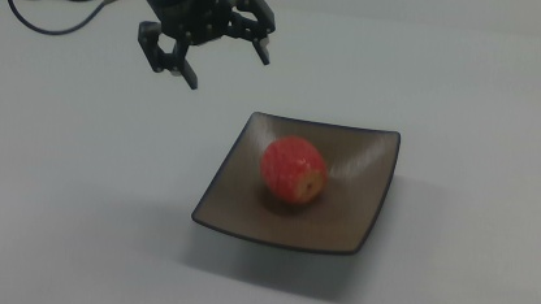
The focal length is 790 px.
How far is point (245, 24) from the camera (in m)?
0.895
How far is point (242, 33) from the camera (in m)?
0.873
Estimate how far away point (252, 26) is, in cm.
89.3
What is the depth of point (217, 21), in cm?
86.5
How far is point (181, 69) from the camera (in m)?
0.916
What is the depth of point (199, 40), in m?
0.886
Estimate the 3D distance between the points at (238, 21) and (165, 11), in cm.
9.6
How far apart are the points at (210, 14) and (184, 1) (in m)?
0.053
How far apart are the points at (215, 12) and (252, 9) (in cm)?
4.1
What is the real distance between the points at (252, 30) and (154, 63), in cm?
12.0
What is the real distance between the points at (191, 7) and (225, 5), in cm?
4.9
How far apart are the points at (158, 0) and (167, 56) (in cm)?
11.6
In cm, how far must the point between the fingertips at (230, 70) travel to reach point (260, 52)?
5.2
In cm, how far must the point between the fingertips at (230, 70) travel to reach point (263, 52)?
5.4
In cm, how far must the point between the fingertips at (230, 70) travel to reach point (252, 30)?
7.3
